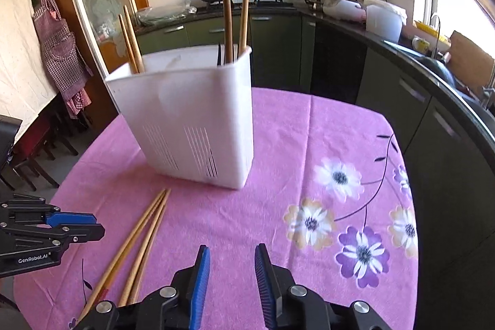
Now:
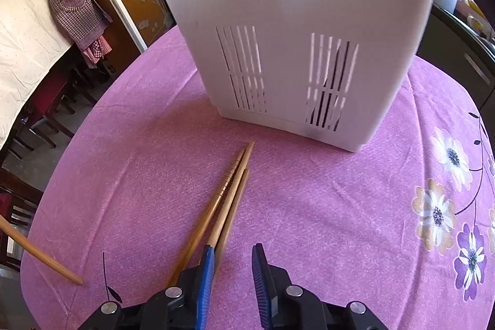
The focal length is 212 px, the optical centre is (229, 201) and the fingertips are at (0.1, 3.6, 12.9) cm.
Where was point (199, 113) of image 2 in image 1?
[146, 171]
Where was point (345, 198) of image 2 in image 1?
[227, 218]
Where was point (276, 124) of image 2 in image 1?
[187, 177]
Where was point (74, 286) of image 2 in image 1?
[60, 282]
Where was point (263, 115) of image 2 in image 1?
[178, 172]
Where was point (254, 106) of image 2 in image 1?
[172, 167]
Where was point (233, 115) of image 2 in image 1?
[163, 172]
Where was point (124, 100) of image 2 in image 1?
[99, 159]
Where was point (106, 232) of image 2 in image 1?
[85, 246]
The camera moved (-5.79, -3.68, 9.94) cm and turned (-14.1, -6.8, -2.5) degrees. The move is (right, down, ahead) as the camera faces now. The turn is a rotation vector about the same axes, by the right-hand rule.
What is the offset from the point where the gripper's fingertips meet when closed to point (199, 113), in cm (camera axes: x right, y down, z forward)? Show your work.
Same point in image 1: (146, 171)
Lens distortion: too large to triangulate
Estimated depth ≈ 19.1 cm
Right of the camera ≈ -2.9 cm
Down from the camera ≈ -8.5 cm
From the fingertips = (right, down, depth) - fingertips = (-2.9, -8.5, 19.1) - (0.1, 3.6, 12.9) = (-3.0, -12.1, 6.2) cm
Between the fingers? no
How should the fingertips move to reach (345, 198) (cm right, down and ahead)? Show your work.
Same point in image 1: (227, 218)
Lens distortion: too large to triangulate
Estimated depth ≈ 13.7 cm
Right of the camera ≈ 8.4 cm
Down from the camera ≈ -0.2 cm
From the fingertips = (right, down, depth) - fingertips = (8.4, -0.2, 13.7) - (0.1, 3.6, 12.9) = (8.3, -3.8, 0.8) cm
Between the fingers? no
